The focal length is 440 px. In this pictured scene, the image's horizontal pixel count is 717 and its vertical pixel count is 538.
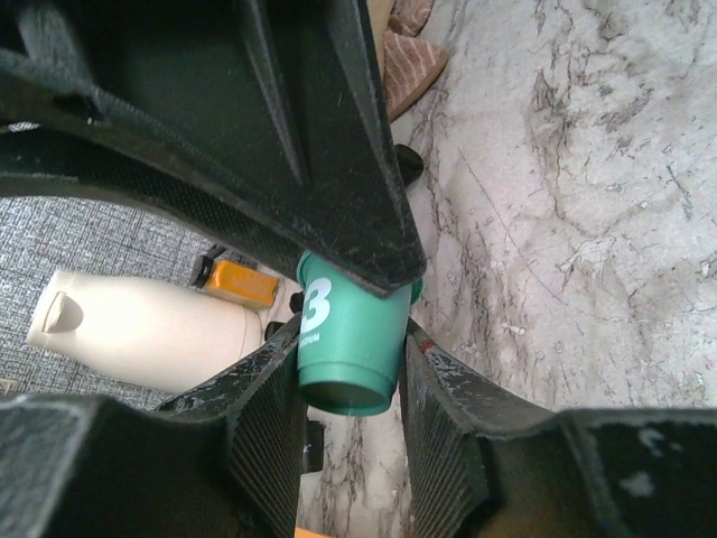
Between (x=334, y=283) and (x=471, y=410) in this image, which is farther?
(x=334, y=283)

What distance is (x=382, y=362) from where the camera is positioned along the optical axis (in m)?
0.107

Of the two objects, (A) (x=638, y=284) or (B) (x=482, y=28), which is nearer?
(A) (x=638, y=284)

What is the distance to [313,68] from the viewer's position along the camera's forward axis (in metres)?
0.106

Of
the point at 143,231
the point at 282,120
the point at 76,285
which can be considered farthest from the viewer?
the point at 143,231

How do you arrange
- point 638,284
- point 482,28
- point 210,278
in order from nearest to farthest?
point 638,284
point 482,28
point 210,278

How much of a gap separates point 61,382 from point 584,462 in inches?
27.10

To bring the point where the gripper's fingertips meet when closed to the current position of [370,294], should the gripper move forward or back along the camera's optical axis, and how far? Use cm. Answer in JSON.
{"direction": "back", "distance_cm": 3.7}

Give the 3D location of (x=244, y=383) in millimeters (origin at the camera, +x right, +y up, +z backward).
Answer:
(-23, -23, -87)

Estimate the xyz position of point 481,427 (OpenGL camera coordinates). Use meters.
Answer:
(0.016, -0.021, -0.058)

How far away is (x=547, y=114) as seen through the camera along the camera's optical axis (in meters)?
0.318

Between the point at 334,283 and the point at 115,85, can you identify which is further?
the point at 334,283

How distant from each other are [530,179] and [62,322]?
0.474m

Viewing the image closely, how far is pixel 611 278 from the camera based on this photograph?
241mm

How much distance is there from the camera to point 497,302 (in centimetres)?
29.7

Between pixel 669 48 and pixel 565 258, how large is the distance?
0.454ft

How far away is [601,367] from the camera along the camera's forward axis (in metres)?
0.229

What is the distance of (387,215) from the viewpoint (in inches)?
4.28

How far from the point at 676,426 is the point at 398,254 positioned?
0.078 meters

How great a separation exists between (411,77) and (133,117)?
437 mm

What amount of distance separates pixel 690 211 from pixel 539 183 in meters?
0.098

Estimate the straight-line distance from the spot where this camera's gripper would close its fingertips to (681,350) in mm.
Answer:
168

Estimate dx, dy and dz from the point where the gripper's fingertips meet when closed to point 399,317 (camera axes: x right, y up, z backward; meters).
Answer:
(0.017, 0.006, 0.034)

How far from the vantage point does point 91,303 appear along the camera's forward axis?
482 millimetres

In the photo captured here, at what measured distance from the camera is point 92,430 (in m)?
0.035

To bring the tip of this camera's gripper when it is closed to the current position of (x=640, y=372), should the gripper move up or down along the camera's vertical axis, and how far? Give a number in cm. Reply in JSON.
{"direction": "down", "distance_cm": 3.2}

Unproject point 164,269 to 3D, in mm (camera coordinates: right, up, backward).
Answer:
(-304, 2, -684)
